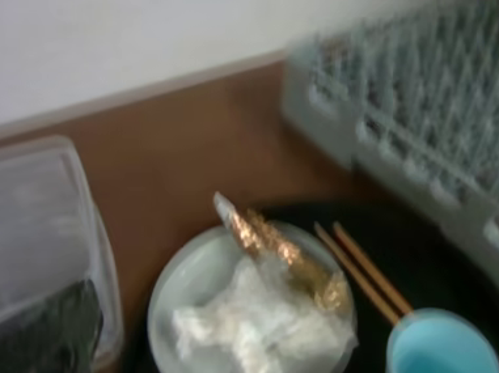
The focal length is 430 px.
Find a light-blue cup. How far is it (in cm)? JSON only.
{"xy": [442, 352], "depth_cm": 33.4}
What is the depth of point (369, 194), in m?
0.538
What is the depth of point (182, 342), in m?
0.361
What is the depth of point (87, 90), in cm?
63.1
